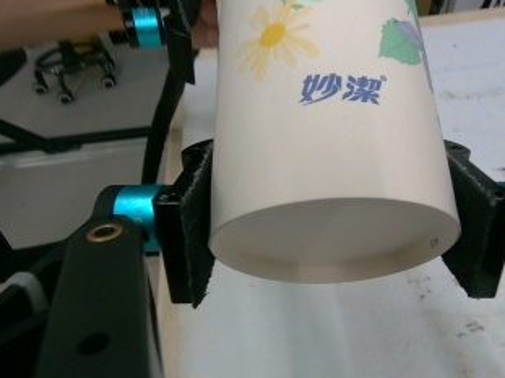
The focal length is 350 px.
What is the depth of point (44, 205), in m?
1.29
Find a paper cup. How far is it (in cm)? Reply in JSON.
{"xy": [335, 210], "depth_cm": 7.2}
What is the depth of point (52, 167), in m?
1.44
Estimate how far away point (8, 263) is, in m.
0.48
